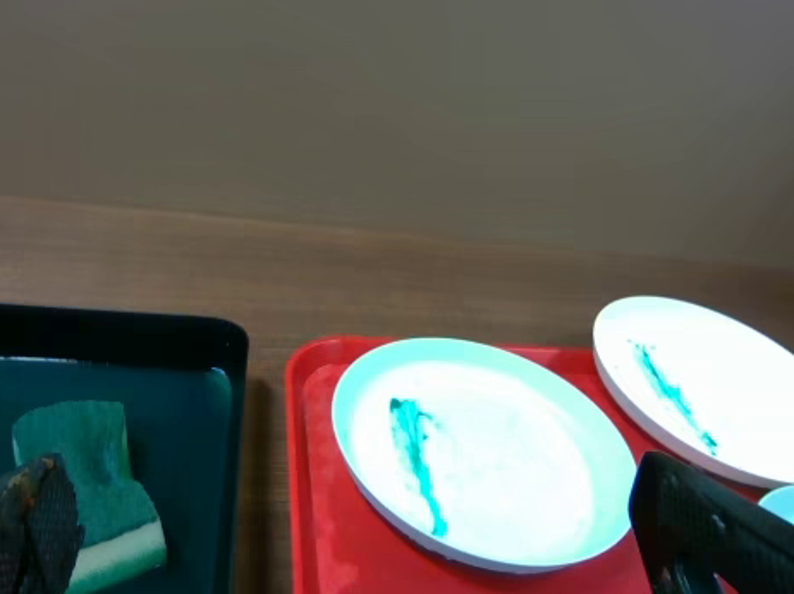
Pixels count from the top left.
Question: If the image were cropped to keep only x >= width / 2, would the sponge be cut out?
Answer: Yes

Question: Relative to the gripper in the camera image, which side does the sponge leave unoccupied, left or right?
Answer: Right

